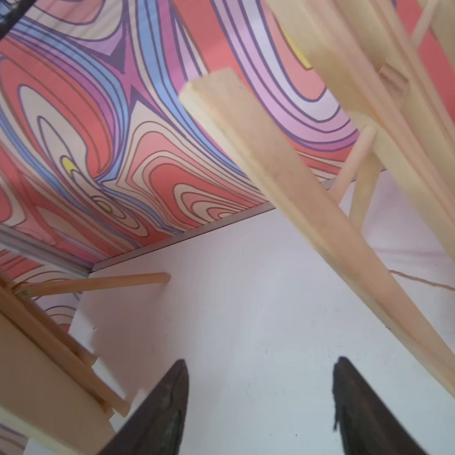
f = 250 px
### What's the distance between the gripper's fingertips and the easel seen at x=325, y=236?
0.053 metres

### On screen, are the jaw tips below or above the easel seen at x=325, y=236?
below

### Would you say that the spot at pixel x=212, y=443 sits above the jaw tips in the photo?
no

